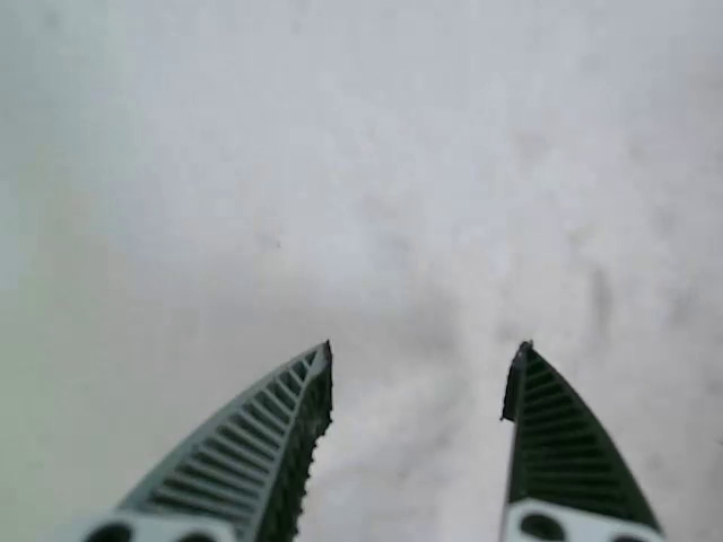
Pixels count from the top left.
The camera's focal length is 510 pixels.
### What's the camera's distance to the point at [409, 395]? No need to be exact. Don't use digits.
Fifteen centimetres.

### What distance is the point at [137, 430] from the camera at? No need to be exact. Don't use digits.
Fifteen centimetres.

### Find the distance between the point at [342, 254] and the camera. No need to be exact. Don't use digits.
Fourteen centimetres.

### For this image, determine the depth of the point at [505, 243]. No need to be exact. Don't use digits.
Fourteen centimetres.

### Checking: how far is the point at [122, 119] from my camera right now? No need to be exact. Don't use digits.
Fourteen centimetres.

